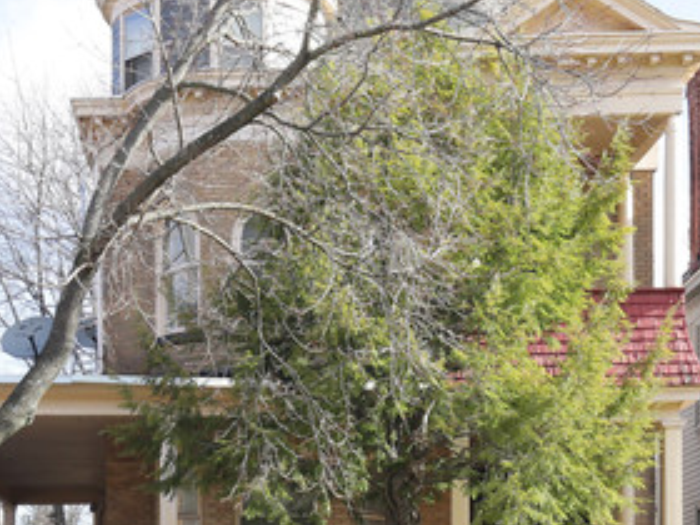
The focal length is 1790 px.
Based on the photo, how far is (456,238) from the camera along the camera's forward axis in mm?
13658

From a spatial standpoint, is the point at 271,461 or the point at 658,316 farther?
the point at 658,316

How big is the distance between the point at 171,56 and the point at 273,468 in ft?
15.7

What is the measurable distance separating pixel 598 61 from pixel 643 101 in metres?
0.72

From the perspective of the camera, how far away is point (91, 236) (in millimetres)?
11987

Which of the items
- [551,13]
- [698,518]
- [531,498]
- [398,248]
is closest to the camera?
[398,248]

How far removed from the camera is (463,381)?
684 inches

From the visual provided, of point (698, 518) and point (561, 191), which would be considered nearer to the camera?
point (561, 191)

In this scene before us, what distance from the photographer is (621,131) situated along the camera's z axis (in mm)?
17689

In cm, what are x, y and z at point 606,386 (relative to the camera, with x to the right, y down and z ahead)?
(251, 121, 1759)

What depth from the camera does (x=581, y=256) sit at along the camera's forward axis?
59.2 feet

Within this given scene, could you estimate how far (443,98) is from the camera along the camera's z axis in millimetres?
17001

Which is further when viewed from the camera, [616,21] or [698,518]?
[698,518]

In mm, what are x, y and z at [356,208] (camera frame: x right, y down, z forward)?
(49, -424, 14178)

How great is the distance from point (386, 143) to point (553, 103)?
249 cm

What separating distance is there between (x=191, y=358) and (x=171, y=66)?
6.40 m

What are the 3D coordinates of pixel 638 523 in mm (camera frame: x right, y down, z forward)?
(3446, 3119, 21388)

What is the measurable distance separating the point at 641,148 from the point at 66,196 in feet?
39.7

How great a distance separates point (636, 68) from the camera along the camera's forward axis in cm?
2090

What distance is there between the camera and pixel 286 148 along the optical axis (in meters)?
13.6

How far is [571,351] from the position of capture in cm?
1740

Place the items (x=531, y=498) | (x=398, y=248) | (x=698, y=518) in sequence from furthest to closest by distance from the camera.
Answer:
(x=698, y=518)
(x=531, y=498)
(x=398, y=248)

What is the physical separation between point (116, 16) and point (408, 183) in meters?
10.2
